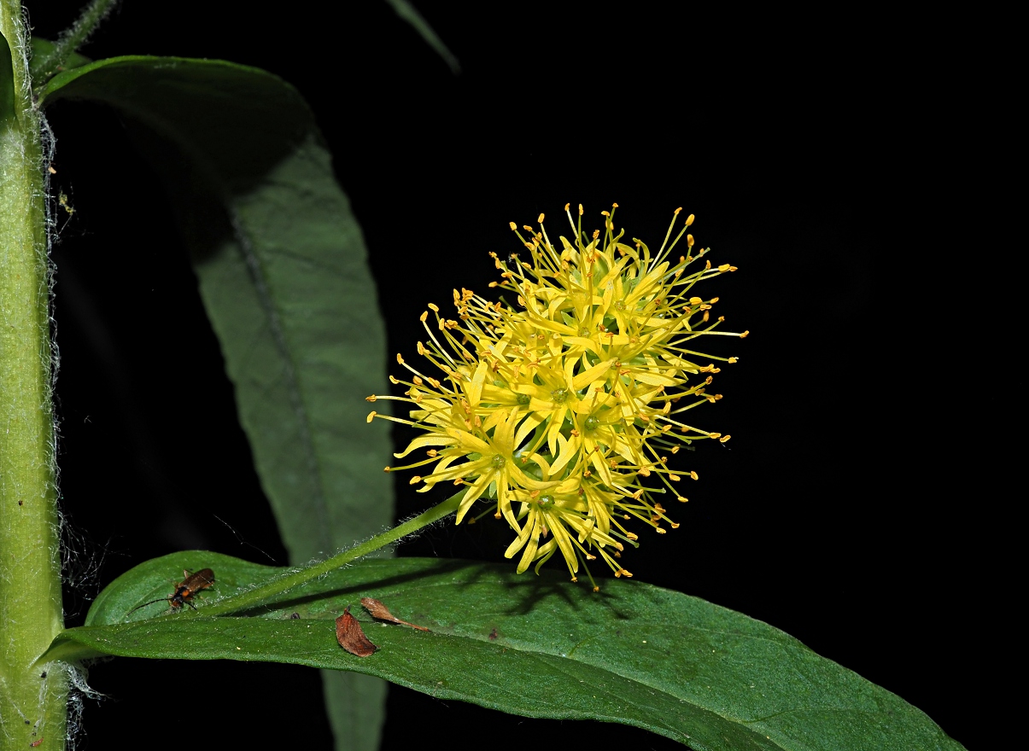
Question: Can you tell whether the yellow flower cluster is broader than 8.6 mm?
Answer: yep

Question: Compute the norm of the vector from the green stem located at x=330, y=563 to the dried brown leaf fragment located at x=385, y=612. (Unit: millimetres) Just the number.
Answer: 7

